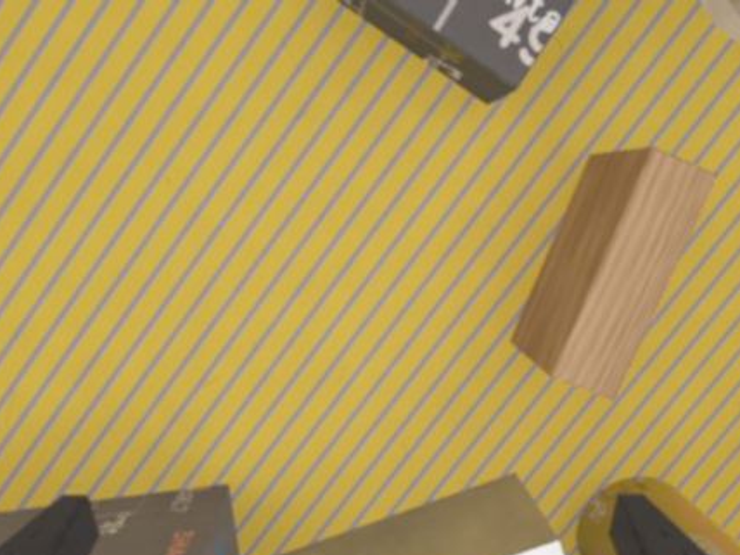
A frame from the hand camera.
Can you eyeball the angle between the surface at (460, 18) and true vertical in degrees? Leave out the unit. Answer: 90
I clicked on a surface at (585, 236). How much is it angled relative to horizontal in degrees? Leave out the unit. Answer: 90
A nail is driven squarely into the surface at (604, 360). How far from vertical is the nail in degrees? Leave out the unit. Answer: 0
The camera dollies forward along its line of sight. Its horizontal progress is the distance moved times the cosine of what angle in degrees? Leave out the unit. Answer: 82
